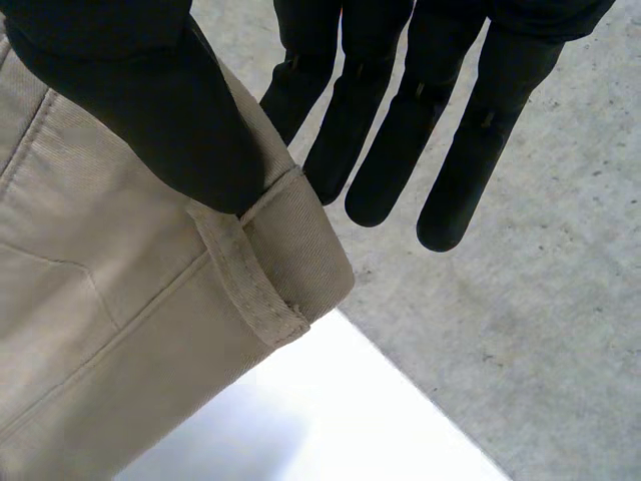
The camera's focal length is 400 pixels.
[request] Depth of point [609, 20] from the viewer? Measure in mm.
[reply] 455
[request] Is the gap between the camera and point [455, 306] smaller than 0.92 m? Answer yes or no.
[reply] Yes.
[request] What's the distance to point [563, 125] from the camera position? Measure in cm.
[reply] 48.1
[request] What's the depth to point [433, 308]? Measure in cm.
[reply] 57.1
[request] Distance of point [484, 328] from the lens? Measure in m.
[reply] 0.545
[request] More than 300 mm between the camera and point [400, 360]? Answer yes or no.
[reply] Yes.
